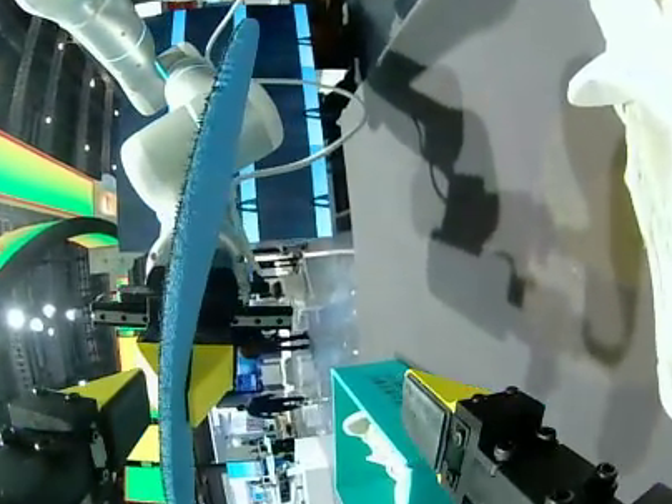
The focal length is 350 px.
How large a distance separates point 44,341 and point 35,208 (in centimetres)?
235.0

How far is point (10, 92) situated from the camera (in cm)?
329.5

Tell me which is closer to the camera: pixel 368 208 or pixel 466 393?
pixel 466 393

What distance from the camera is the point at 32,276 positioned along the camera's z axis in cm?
412.0

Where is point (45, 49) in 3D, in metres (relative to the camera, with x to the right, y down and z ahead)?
(-5.034, -3.712, 3.867)

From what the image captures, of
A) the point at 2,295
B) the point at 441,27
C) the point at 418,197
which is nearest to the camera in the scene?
the point at 441,27

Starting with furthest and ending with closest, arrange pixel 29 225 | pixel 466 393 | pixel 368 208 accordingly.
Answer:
pixel 29 225, pixel 368 208, pixel 466 393

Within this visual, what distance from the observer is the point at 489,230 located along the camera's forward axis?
40.0 centimetres

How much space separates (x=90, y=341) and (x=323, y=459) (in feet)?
16.753

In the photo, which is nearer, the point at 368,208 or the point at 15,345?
the point at 368,208

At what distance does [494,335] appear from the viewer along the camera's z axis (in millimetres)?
397

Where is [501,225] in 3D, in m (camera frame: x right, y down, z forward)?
(0.193, -0.030, 0.377)

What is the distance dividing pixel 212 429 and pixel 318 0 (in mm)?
7463

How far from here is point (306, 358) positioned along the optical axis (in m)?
5.685

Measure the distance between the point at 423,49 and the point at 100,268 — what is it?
768.9cm

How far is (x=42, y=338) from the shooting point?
169.97 inches

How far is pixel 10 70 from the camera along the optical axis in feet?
10.349

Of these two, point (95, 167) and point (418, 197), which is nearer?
point (418, 197)

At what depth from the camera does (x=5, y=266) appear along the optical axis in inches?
120.65

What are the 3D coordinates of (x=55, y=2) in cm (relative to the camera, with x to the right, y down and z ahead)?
(-29.4, -27.9, 21.6)

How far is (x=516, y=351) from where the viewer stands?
0.357 meters

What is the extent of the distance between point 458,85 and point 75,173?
6.504 m

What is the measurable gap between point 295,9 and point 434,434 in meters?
3.152
